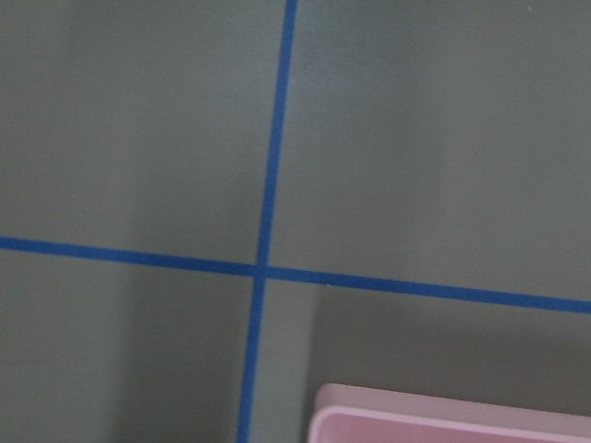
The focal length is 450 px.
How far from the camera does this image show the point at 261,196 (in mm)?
373

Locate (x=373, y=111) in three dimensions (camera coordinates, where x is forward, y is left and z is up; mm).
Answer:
(381, -67, 93)

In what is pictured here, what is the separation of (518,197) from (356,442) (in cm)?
23.8

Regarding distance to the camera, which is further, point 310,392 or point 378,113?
point 378,113

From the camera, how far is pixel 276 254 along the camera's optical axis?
36.7cm

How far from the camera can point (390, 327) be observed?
1.179 feet

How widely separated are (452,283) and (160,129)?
0.28 meters

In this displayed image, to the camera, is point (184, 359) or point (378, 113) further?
point (378, 113)

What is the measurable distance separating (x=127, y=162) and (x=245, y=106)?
0.11 metres

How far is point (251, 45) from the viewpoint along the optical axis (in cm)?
39.0

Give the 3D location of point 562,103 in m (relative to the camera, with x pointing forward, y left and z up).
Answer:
(0.382, -0.228, 0.100)

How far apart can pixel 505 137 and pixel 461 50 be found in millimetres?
85

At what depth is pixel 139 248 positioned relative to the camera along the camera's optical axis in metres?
0.37

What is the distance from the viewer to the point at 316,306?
0.36 metres

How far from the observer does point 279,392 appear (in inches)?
13.93

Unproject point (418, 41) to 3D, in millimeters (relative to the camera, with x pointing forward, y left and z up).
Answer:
(389, -107, 157)

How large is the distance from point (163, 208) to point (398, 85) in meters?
0.23

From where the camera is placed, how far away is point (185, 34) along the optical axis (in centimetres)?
39.1

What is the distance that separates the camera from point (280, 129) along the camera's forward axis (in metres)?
0.38

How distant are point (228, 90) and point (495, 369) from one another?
318 mm
